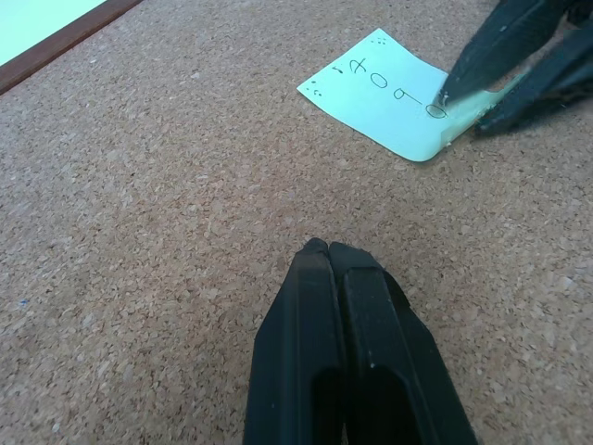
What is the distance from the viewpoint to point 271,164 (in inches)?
5.05

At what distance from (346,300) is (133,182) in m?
0.10

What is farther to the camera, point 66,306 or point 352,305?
point 66,306

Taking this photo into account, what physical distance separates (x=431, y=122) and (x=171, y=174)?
9.6 centimetres

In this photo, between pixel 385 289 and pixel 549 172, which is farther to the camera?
pixel 549 172

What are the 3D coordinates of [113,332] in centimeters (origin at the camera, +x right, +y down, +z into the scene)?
(-5.0, 2.9, 9.9)

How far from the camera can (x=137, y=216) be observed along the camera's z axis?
0.394 ft

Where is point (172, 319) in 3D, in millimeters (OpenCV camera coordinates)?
(-34, 26, 100)

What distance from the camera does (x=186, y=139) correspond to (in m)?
0.14

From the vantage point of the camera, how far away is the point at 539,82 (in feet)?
0.38

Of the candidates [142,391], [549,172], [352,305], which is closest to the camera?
[352,305]

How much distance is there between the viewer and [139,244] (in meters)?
0.11

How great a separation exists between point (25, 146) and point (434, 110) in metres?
0.16

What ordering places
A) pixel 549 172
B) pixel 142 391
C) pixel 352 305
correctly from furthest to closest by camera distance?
pixel 549 172 > pixel 142 391 > pixel 352 305

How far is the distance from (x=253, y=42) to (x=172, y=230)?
108 mm

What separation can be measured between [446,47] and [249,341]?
0.15 metres

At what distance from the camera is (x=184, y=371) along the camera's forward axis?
9.2 cm

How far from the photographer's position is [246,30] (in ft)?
0.59

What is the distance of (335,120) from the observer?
0.14 metres

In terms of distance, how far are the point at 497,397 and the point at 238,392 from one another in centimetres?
6.0

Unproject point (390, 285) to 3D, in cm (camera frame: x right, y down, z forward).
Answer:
(2.0, 1.3, 7.7)

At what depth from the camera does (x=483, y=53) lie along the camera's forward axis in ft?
0.40

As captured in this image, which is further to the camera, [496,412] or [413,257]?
[413,257]
